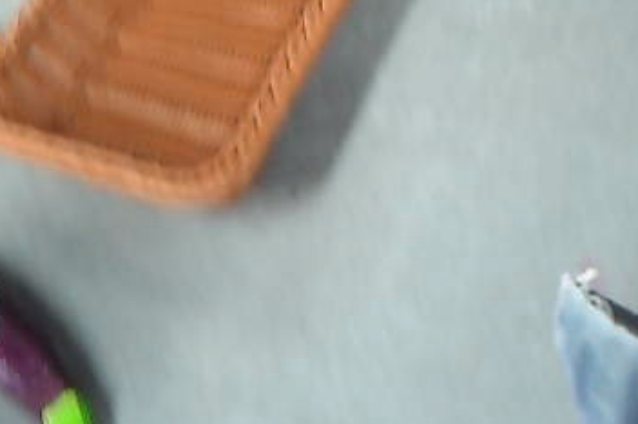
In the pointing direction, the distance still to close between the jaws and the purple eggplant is 22.7 cm.
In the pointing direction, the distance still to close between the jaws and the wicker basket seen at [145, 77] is 39.5 cm.
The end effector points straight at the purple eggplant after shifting 13.6 cm to the left and 18.5 cm down.
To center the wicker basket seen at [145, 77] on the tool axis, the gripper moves 9.6 cm to the left and 8.2 cm down.
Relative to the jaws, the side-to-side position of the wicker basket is 9.6 cm to the left.
